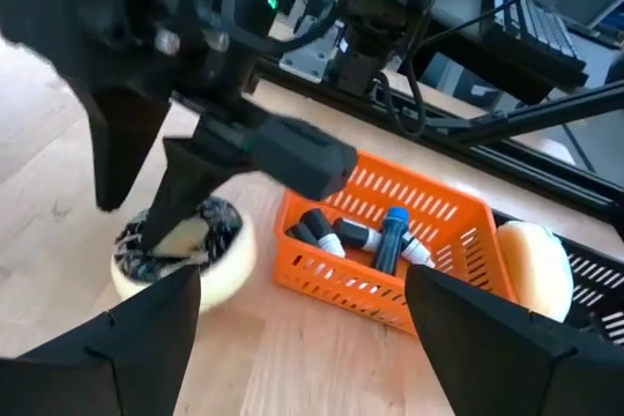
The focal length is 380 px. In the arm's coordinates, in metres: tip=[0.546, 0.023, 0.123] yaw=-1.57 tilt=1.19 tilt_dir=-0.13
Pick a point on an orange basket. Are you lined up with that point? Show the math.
Orange basket: at (380, 249)
Spot straight below the gripper: (217, 414)
Gap right in the image ≈ 0.101 m
Gap up in the image ≈ 0.110 m
Image right, in the arm's axes = (cos(yaw), sin(yaw)) = (cos(-1.57), sin(-1.57)) = (0.001, -1.000)
Image up, in the arm's axes = (-sin(yaw), cos(yaw)) = (1.000, 0.001)
Move = gap right · image right + gap up · image up = 0.101 · (0.001, -1.000) + 0.110 · (1.000, 0.001) = (0.110, -0.101) m
New position = tip + move = (0.546, 0.023) + (0.110, -0.101) = (0.656, -0.078) m
Distance to move = √(0.110² + (-0.101)²) = 0.149 m
Lined up (within 0.02 m)? 0.149 ≥ 0.02, so no
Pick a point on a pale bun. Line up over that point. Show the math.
Pale bun: at (534, 266)
Spot straight below the gripper: (217, 414)
Gap right in the image ≈ 0.168 m
Gap up in the image ≈ 0.072 m
Image right, in the arm's axes = (cos(yaw), sin(yaw)) = (cos(-1.57), sin(-1.57)) = (0.001, -1.000)
Image up, in the arm's axes = (-sin(yaw), cos(yaw)) = (1.000, 0.001)
Move = gap right · image right + gap up · image up = 0.168 · (0.001, -1.000) + 0.072 · (1.000, 0.001) = (0.072, -0.168) m
New position = tip + move = (0.546, 0.023) + (0.072, -0.168) = (0.618, -0.145) m
Distance to move = √(0.072² + (-0.168)²) = 0.183 m
Lined up before the move (within 0.02 m)? 0.183 ≥ 0.02, so no
